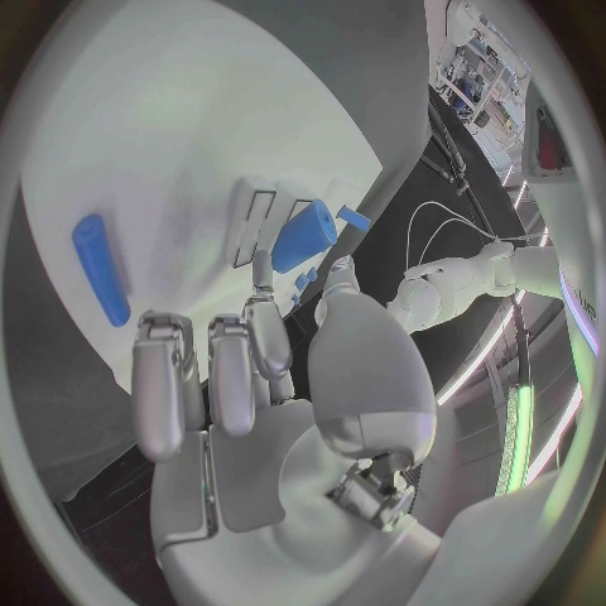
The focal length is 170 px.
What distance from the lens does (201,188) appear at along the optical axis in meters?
0.07

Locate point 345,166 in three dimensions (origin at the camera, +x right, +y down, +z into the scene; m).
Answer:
(0.053, -0.119, 0.160)

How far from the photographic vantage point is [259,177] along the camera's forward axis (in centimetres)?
9.6

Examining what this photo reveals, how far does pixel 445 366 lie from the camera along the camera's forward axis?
2.764 ft

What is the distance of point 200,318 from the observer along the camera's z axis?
0.15 meters

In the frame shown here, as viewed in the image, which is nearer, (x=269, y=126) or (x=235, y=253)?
(x=269, y=126)

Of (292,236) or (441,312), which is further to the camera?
(441,312)

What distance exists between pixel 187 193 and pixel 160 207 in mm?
14

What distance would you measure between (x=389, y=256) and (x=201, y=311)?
2.321 ft

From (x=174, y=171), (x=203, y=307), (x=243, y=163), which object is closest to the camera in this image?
(x=174, y=171)

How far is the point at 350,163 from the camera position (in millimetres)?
162

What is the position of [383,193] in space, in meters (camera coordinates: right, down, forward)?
(0.228, -0.229, 0.381)

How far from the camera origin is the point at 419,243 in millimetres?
593

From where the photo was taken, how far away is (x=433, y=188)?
469mm

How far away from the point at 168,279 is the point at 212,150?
0.07m

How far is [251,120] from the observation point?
0.216ft

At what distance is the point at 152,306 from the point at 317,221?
0.13 m

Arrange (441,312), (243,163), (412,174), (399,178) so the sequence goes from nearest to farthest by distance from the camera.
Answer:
(243,163)
(441,312)
(399,178)
(412,174)

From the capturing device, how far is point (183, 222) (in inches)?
3.04

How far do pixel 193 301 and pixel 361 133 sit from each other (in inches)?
8.14

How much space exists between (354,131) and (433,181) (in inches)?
24.45

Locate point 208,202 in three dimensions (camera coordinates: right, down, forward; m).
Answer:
(-0.049, -0.045, 0.082)

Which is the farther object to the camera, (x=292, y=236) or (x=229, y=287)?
(x=229, y=287)
